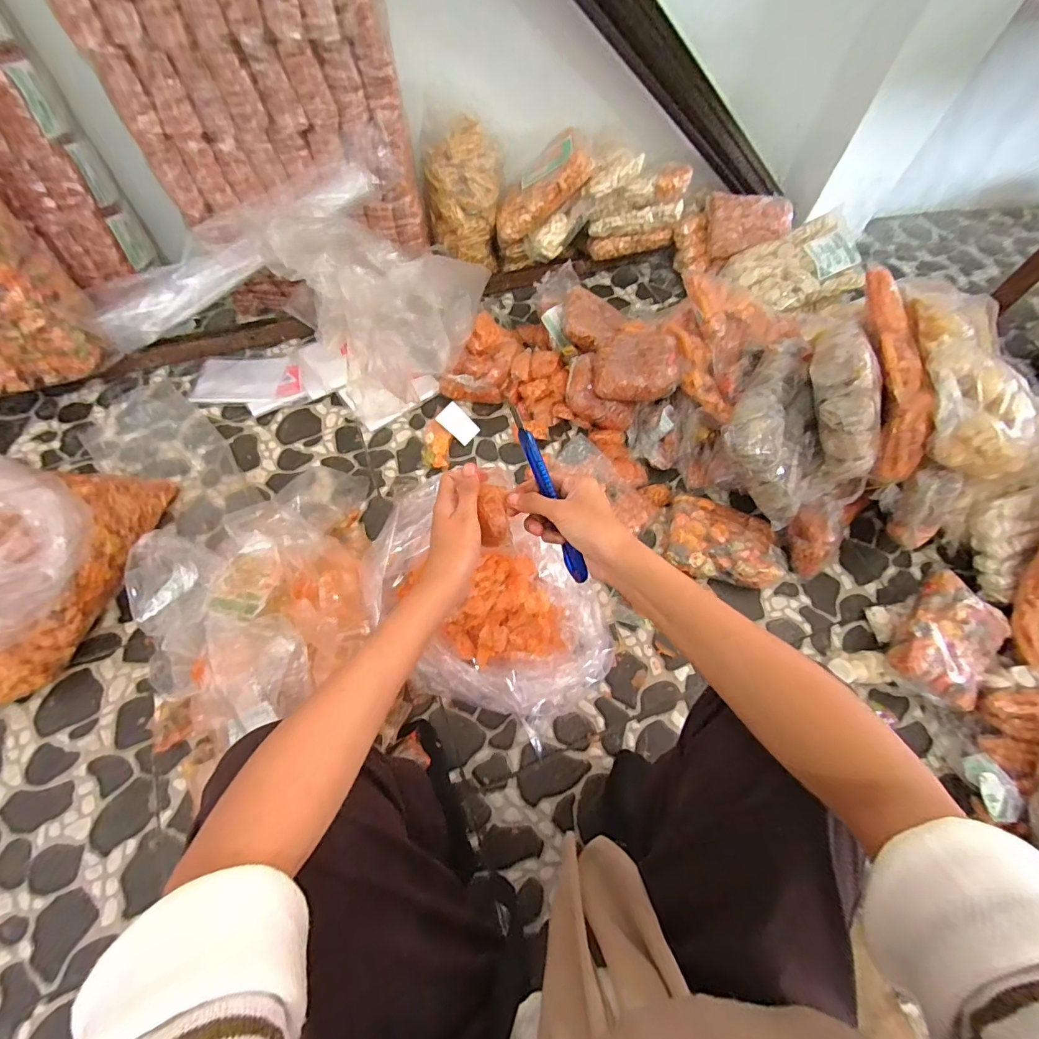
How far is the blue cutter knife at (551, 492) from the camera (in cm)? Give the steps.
Edges: (513, 404), (582, 583)
Physical size across the view: about 16.6 cm
Size in the image = sqrt((582 - 513)^2 + (583 - 404)^2) = 192 px
Focal length: about 460 px
Depth = focal length * physical size / size in the image = 460 * 16.6 / 192 = 39.8 cm
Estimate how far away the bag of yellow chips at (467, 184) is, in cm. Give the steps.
Edges: (463, 115), (463, 261)
Physical size across the view: about 32.9 cm
Size in the image = 261 - 115 = 146 px
Depth = focal length * physical size / size in the image = 460 * 32.9 / 146 = 103.7 cm
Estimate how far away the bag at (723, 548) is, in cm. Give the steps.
Edges: (663, 544), (784, 566)
Physical size across the view: about 22.3 cm
Size in the image = sqrt((784 - 663)^2 + (566 - 544)^2) = 123 px
Depth = focal length * physical size / size in the image = 460 * 22.3 / 123 = 83.4 cm
